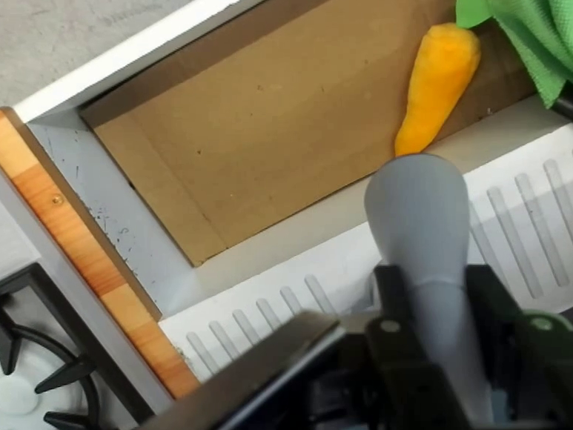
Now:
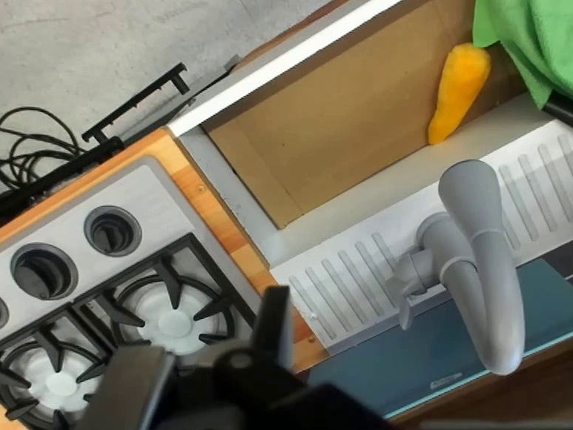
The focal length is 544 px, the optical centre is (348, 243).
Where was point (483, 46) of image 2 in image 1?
[470, 26]
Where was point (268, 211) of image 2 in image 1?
[179, 241]
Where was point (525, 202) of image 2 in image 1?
[524, 243]
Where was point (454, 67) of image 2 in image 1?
[429, 53]
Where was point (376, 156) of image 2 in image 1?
[326, 173]
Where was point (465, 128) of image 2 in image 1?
[445, 141]
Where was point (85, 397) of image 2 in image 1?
out of view
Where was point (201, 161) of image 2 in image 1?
[66, 162]
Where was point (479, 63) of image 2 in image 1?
[464, 48]
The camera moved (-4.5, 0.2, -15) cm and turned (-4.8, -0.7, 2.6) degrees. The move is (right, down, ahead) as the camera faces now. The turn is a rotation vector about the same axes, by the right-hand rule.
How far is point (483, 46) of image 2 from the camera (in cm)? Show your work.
Match in image 1: (470, 26)
Lens distortion: small
Corrected for the turn = (470, 26) rotated by (4.8, 0.7, -2.6) degrees = (470, -35)
Shift in y = -35 - 46 = -81 px
Pixels from centre = -35 - 243 = -278 px
Depth = (focal length * move down - pixels from centre * move ahead) / shift = (544 * 0.2 - (-278) * (-15)) / (-81) = (108.8 - 4170) / (-81) = -4061.2 / (-81) = 50.1 cm
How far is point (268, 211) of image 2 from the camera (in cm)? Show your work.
Match in image 1: (179, 241)
Lens distortion: small
Corrected for the turn = (179, 241) rotated by (4.8, 0.7, -2.6) degrees = (185, 203)
Shift in x = 185 - 268 = -83 px
Pixels from centre = 185 - 348 = -163 px
Depth = (focal length * move right - pixels from centre * move ahead) / shift = (544 * (-4.5) - (-163) * (-15)) / (-83) = (-2448 - 2445) / (-83) = -4893 / (-83) = 59.0 cm
